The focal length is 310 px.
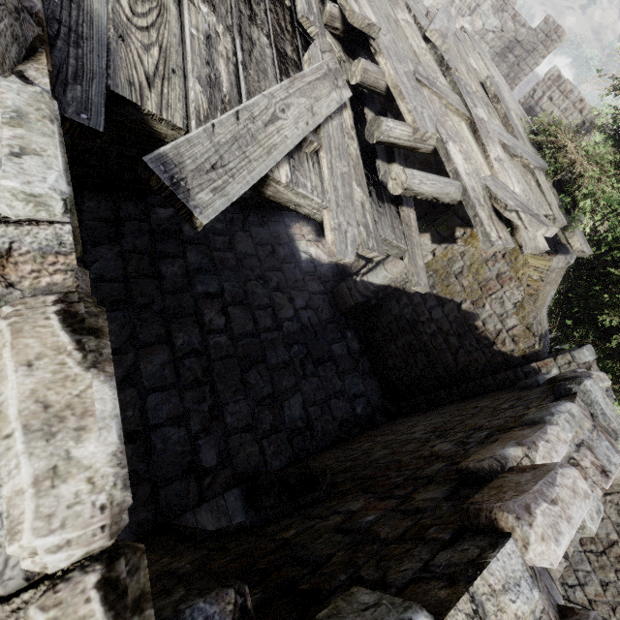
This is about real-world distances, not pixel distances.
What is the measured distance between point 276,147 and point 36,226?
2.50 meters

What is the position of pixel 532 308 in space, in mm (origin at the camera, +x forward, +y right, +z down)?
(7711, 5530, -36)

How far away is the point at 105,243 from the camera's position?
27.4ft

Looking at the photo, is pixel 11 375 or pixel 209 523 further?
pixel 209 523

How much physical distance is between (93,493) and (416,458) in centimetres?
399

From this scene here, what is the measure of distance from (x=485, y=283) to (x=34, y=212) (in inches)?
369

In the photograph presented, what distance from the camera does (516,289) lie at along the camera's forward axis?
793 cm

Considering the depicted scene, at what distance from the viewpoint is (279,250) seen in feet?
38.4

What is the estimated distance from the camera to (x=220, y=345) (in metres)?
8.68

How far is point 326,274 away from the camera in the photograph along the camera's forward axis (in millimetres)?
12438

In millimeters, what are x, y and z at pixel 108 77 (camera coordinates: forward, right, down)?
(2035, -1326, -1530)

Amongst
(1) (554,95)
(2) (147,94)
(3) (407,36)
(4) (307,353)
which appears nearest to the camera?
(2) (147,94)

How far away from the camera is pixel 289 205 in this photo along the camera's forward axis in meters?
3.61

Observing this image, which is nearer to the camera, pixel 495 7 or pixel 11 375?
pixel 11 375

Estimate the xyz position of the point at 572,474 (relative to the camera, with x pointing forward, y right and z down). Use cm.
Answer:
(183, 155, 97)

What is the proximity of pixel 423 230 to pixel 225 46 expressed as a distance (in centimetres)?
740

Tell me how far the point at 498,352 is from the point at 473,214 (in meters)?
5.24

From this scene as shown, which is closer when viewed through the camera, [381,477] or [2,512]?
[2,512]

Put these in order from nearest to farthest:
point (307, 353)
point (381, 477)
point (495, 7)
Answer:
point (381, 477) → point (307, 353) → point (495, 7)

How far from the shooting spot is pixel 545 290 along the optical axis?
25.5 ft

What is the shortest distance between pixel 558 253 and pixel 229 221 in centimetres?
968

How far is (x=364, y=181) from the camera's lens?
486cm

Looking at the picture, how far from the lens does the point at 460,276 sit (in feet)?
29.3
